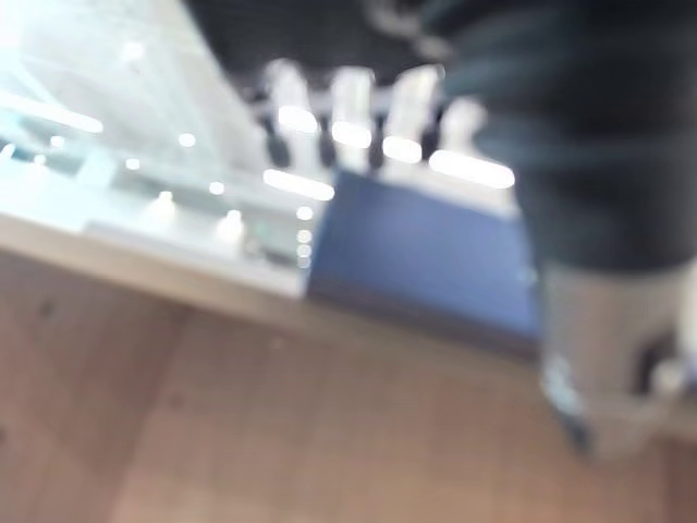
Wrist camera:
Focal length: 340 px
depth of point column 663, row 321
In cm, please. about 7.0 cm
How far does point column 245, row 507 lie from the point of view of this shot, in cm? about 32.8 cm
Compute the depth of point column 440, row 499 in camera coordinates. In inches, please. about 13.8 in
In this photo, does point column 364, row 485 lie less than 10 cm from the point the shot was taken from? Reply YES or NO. NO
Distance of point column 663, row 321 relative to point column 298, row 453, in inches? about 13.8 in
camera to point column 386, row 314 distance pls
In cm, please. about 17.6 cm
